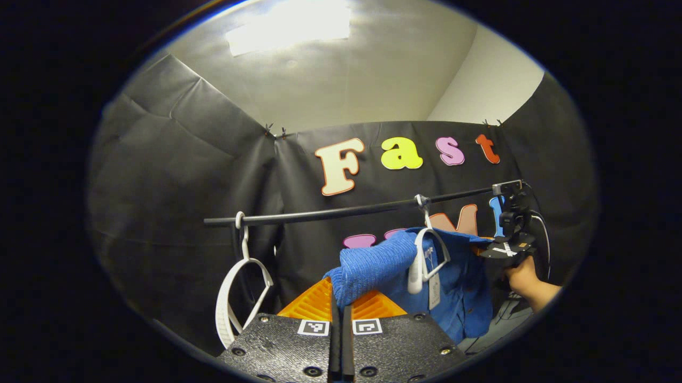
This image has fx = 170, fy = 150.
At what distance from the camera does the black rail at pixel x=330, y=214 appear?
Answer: 274 millimeters or so.
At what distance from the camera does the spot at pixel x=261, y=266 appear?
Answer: 306 millimeters or so.
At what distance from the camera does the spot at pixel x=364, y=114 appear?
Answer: 2150 millimeters or so.
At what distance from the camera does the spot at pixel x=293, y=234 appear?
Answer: 717 millimeters or so.
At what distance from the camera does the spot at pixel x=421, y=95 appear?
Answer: 1735 millimeters or so.
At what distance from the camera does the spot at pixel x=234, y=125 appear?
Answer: 601 millimeters or so.
